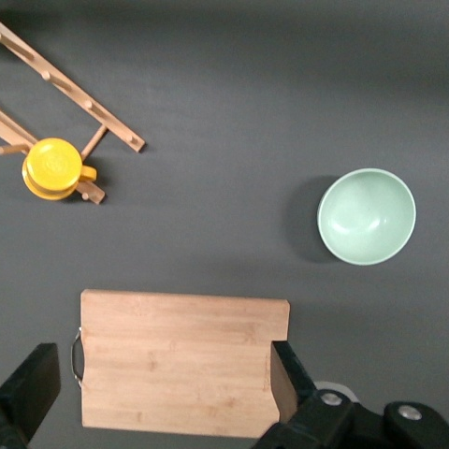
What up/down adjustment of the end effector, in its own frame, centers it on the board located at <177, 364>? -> 19.3 cm down.
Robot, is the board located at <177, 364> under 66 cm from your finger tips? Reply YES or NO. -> YES.
